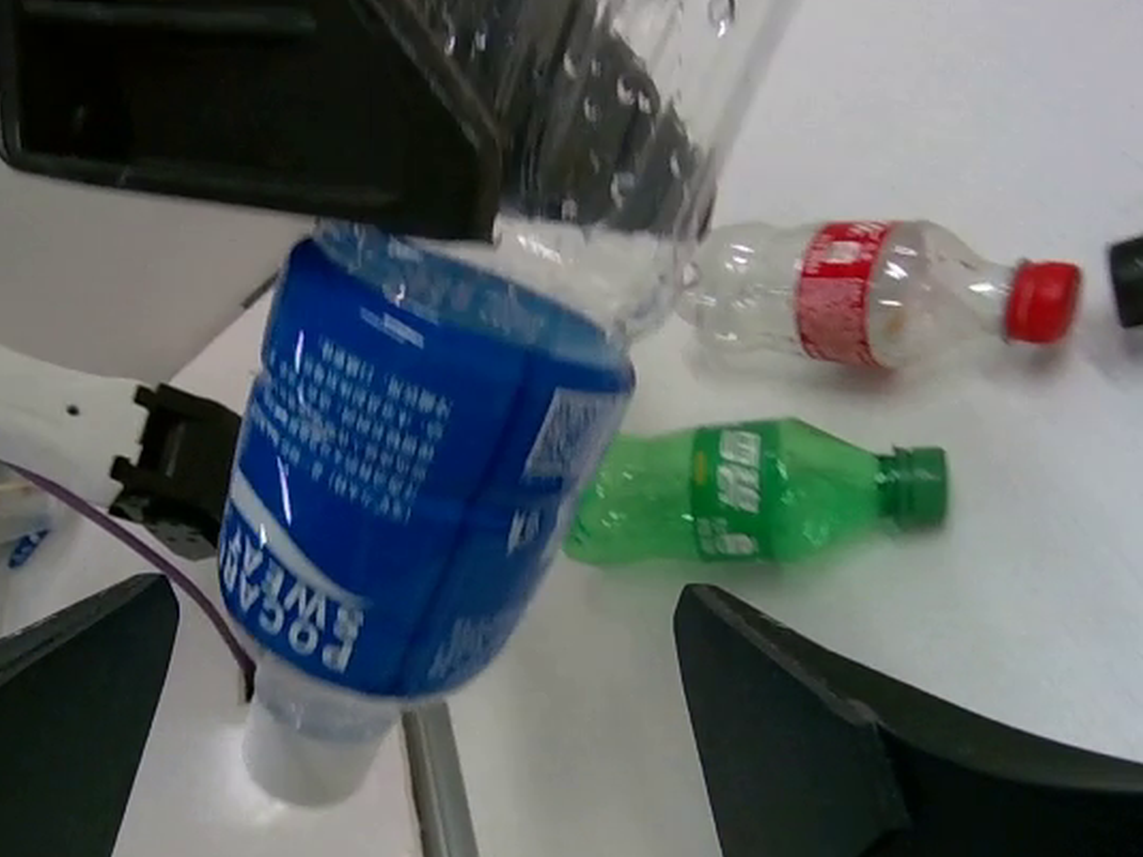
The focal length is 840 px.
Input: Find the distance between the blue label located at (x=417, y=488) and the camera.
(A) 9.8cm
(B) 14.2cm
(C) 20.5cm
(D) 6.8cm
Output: B
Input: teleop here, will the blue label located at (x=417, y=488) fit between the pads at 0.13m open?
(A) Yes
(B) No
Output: A
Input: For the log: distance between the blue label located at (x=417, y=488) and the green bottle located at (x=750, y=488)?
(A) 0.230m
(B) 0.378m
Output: A
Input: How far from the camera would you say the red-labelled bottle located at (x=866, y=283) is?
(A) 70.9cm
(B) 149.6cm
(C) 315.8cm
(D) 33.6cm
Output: D
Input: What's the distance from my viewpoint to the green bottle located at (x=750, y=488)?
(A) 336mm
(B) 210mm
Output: A
